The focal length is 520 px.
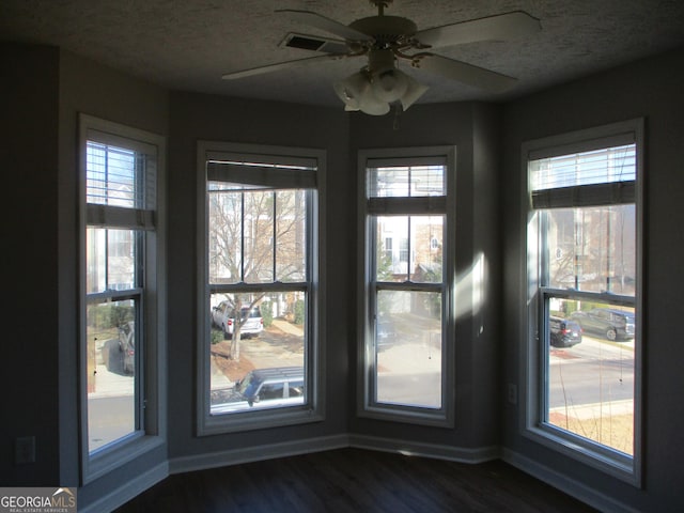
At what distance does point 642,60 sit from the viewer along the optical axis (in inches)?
111

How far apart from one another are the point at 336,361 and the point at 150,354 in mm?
1344

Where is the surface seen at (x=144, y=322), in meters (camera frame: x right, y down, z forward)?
(-1.28, 0.43, 3.40)

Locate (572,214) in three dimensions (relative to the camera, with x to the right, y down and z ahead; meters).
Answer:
(1.47, -0.27, 3.35)

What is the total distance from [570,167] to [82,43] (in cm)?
289

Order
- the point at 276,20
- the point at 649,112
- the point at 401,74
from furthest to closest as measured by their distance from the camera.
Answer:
the point at 649,112
the point at 276,20
the point at 401,74

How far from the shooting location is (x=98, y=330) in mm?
3082

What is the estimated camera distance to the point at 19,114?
266 cm

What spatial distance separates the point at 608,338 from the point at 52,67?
11.3 feet

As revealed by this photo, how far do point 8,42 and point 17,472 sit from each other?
218 cm

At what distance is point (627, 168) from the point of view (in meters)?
2.96

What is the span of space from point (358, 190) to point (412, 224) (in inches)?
18.9

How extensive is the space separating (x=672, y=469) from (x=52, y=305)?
3.32m

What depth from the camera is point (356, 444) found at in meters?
4.02

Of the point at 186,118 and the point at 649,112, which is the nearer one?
the point at 649,112

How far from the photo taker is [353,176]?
3986 mm

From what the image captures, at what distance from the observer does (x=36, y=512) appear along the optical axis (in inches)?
104

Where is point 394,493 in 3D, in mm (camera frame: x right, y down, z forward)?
(331, 1480, 3271)

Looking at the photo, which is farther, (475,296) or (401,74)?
(475,296)

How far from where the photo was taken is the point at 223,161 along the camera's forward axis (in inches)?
144

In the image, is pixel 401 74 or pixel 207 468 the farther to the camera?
pixel 207 468

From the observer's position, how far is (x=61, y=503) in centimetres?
275

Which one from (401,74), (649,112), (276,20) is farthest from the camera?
(649,112)
